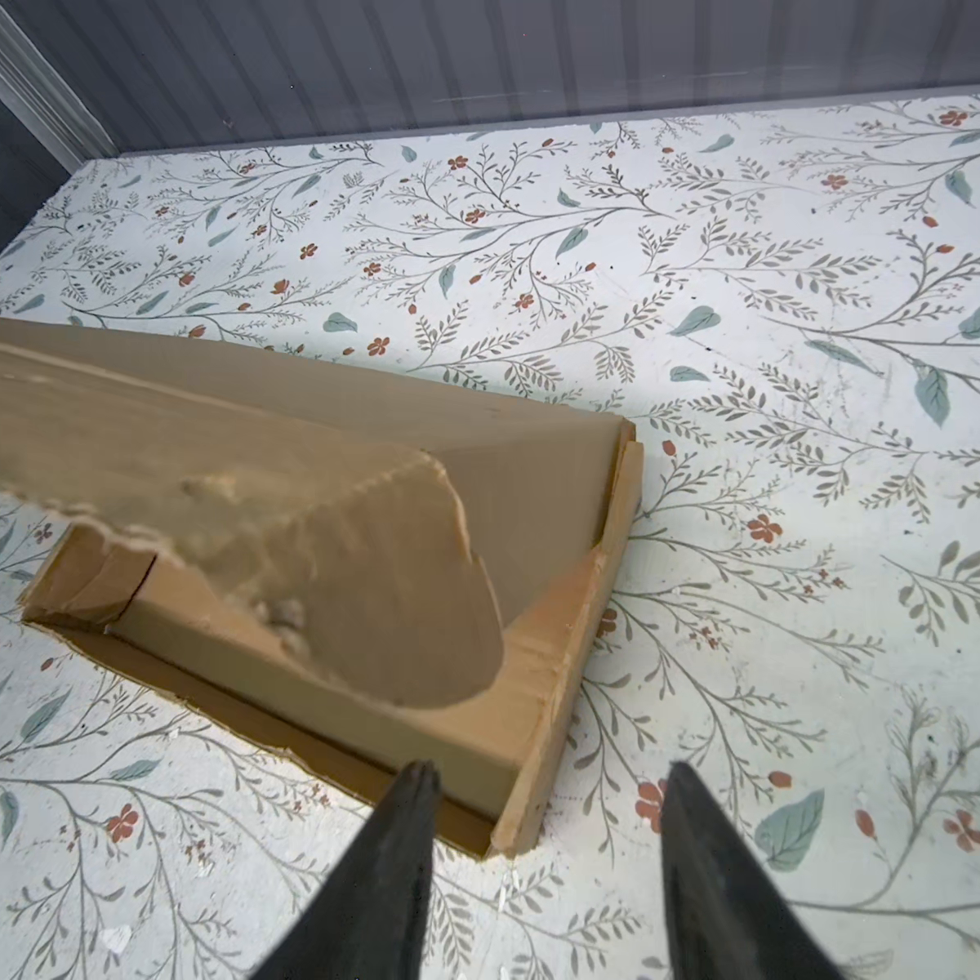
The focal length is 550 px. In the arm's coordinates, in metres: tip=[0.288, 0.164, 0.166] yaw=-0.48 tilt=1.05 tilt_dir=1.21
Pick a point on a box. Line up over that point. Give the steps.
Box: pixel (339, 553)
Where the gripper would land: (621, 827)
Error right in the image ≈ -0.022 m
Error up in the image ≈ 0.027 m
Image right, in the arm's axes = (cos(yaw), sin(yaw)) = (cos(-0.48), sin(-0.48)) = (0.887, -0.462)
Image up, in the arm's axes = (-sin(yaw), cos(yaw)) = (0.462, 0.887)
Move = error right × image right + error up × image up = -0.022 × (0.887, -0.462) + 0.027 × (0.462, 0.887) = (-0.007, 0.034) m
Goal = tip + move = (0.288, 0.164) + (-0.007, 0.034) = (0.281, 0.198) m
Distance to move = √((-0.007)² + 0.034²) = 0.035 m
Lined up to begin with (within 0.02 m)? 0.035 ≥ 0.02, so no
